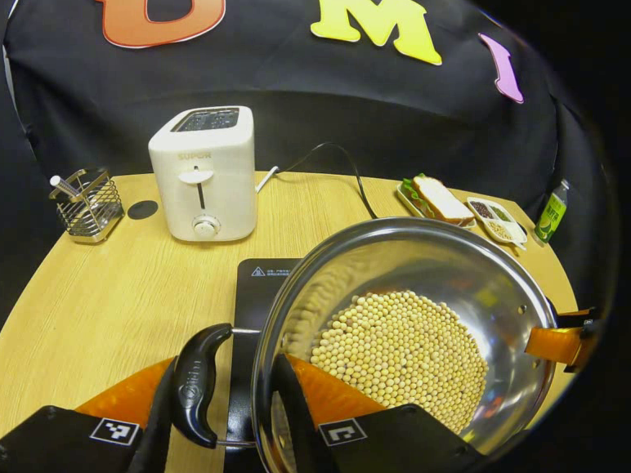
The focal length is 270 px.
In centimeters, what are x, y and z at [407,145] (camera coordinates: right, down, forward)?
(24.7, -25.5, 59.7)

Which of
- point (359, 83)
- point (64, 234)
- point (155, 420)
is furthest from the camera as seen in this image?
point (359, 83)

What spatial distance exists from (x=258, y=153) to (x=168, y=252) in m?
0.33

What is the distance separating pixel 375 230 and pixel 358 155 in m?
0.44

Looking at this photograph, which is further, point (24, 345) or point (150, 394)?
point (24, 345)

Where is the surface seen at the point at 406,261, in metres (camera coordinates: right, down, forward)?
(0.085, 0.024, 0.229)

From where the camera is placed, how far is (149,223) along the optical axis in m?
0.32

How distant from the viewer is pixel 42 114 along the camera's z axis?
26.0cm

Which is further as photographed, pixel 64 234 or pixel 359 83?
pixel 359 83

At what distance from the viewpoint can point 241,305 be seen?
20.3cm

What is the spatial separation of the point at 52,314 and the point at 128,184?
32.7cm

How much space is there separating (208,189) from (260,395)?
0.745ft

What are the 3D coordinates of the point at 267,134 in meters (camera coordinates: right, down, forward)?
(-0.086, -0.241, 0.500)

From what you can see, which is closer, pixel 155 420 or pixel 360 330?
pixel 155 420

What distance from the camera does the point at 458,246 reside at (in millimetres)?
225

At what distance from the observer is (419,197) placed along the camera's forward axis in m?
0.47

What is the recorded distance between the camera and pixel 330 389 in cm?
10.0

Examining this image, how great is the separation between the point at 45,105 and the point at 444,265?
29.98 inches

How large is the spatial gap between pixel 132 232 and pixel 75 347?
7.88 inches

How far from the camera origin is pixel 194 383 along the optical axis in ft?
0.30

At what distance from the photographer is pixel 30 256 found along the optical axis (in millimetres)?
317

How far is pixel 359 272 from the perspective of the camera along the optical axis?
0.21 meters

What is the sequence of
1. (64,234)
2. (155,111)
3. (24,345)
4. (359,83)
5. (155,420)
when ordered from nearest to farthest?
(155,420) → (24,345) → (64,234) → (155,111) → (359,83)
